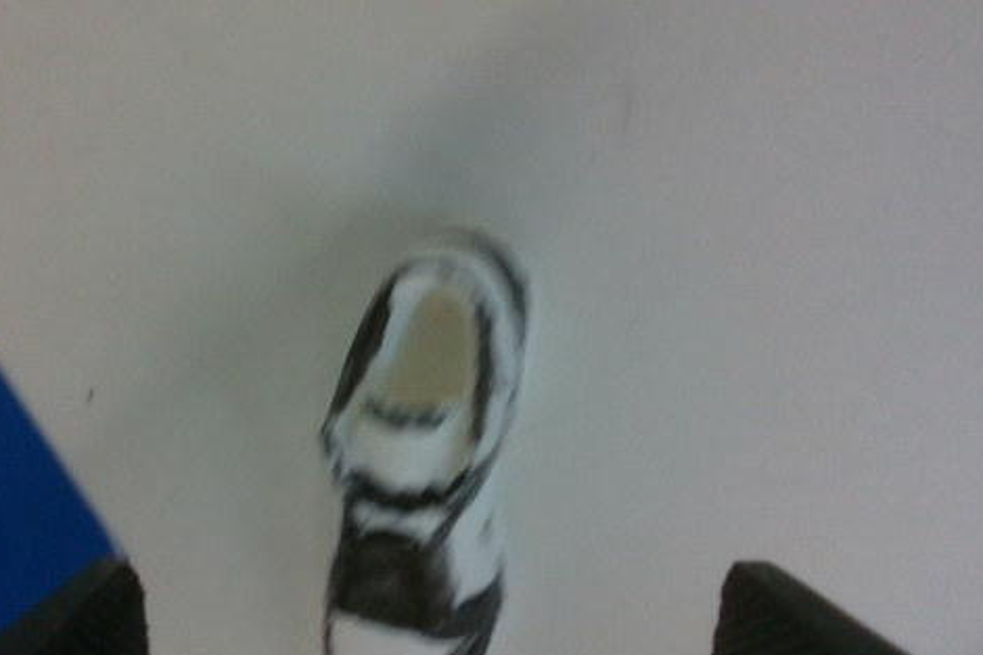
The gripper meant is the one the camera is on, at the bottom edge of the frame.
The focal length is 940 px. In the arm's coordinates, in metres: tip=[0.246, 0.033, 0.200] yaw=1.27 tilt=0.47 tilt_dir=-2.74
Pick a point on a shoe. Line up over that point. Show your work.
Shoe: at (425, 453)
Going straight down, the gripper lands at: (579, 484)
Error right in the picture: about -0.031 m
Error up in the picture: about 0.013 m
Picture right, in the arm's axes = (cos(yaw), sin(yaw)) = (cos(1.27), sin(1.27)) = (0.296, 0.955)
Picture up, in the arm's axes = (-sin(yaw), cos(yaw)) = (-0.955, 0.296)
Move = error right * picture right + error up * picture up = -0.031 * (0.296, 0.955) + 0.013 * (-0.955, 0.296) = (-0.022, -0.026) m
Goal = tip + move = (0.246, 0.033) + (-0.022, -0.026) = (0.224, 0.007) m
Distance to move = sqrt((-0.022)^2 + (-0.026)^2) = 0.034 m
Lined up to begin with (within 0.02 m)? 0.034 >= 0.02, so no
